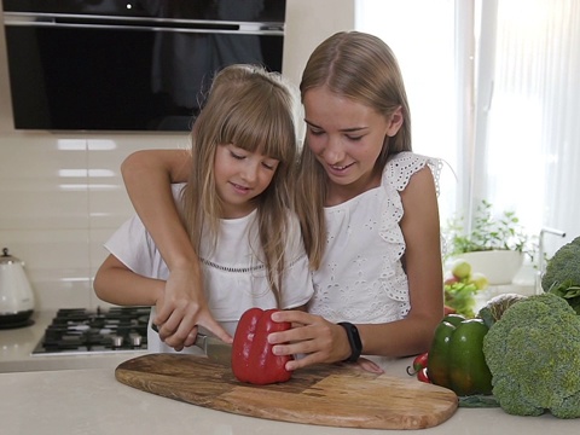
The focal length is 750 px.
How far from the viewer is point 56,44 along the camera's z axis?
2.23 m

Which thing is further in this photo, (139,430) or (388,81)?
(388,81)

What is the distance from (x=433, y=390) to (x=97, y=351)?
1.31 metres

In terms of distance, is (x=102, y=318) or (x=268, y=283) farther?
(x=102, y=318)

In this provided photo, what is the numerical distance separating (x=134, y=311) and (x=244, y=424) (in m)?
1.73

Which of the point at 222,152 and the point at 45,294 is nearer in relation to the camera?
the point at 222,152

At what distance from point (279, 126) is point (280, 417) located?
21.6 inches

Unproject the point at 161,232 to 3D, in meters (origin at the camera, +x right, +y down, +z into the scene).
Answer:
(-0.20, 0.02, 1.20)

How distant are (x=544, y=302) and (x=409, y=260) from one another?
484mm

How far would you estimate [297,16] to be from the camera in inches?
101

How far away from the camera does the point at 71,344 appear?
80.1 inches

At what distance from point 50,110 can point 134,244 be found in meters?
1.15

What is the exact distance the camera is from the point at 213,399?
0.88 m

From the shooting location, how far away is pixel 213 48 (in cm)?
231

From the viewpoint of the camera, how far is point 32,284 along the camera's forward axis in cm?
250

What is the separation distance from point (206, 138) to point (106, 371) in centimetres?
42

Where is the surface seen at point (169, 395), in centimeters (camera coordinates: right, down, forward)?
(-15, 22, 92)

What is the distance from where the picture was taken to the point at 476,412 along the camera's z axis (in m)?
0.86

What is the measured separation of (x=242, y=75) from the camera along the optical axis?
132 centimetres

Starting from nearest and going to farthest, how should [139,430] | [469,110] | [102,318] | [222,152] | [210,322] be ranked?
1. [139,430]
2. [210,322]
3. [222,152]
4. [102,318]
5. [469,110]

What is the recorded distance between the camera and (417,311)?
1.32 m

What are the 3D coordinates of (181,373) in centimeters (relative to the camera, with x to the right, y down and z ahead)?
(-14, 20, 98)

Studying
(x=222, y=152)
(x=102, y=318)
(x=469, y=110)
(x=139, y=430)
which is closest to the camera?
(x=139, y=430)
